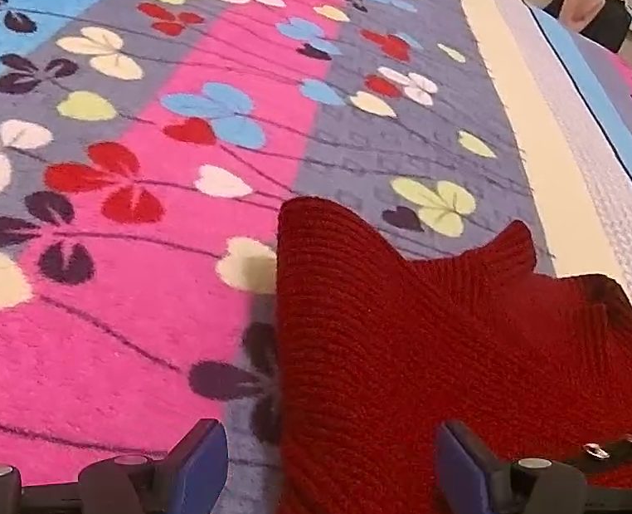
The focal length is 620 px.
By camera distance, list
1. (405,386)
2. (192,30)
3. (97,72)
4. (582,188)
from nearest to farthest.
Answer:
1. (405,386)
2. (97,72)
3. (192,30)
4. (582,188)

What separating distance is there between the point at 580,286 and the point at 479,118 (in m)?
0.254

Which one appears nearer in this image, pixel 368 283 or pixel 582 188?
pixel 368 283

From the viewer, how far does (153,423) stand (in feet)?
0.755

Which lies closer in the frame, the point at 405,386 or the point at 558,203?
the point at 405,386

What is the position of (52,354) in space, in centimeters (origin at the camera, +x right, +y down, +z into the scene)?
(-10.7, 3.9, 23.2)

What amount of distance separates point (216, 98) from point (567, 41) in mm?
995

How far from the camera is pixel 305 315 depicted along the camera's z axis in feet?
0.833

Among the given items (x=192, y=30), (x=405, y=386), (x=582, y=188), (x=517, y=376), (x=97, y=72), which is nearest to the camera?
(x=405, y=386)

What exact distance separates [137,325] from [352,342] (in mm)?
94

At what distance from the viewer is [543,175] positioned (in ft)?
1.862

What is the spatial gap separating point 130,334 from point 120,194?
0.093 metres

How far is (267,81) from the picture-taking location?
47.4 centimetres

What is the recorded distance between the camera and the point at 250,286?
1.010 ft

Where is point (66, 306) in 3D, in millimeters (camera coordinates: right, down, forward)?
(-108, 21, 252)

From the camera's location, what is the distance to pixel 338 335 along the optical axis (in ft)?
0.815

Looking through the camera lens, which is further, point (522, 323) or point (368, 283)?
point (522, 323)

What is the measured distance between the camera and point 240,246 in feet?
1.070

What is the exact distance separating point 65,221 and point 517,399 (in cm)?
23.8

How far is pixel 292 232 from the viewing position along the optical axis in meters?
0.280

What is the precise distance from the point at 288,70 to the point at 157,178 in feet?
0.681

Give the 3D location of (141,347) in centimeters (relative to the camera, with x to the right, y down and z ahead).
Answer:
(-7.5, 3.8, 25.4)

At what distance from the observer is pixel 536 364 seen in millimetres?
312
